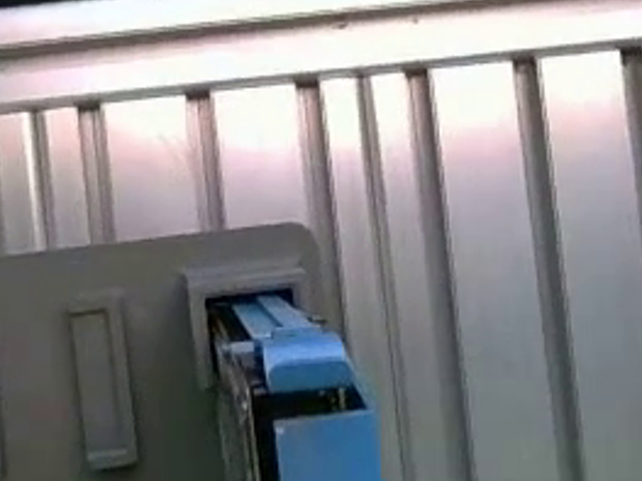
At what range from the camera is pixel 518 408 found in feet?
1.197

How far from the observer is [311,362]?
0.193 metres

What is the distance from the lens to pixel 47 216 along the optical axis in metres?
0.338

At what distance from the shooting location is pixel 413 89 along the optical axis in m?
0.359

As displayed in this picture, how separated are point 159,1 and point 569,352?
0.195 meters

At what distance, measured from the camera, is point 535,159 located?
0.365m

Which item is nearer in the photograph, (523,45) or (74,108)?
(74,108)

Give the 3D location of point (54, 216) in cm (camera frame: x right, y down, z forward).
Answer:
(-9.5, -0.9, 33.7)

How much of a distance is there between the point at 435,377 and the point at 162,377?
9.8cm

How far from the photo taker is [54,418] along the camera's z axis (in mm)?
331

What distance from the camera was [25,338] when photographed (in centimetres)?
32.9

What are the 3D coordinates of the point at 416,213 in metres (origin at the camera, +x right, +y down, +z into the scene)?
(0.033, -0.010, 0.357)

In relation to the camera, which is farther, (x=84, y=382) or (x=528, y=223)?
(x=528, y=223)

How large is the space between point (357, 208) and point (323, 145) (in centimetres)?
2.6

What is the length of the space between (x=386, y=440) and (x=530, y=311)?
0.070m

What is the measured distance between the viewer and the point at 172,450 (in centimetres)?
33.8

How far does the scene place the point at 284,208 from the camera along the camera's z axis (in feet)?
1.148

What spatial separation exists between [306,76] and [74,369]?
13.3 cm

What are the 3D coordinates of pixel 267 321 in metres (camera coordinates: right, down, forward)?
(-0.015, 0.021, 0.262)
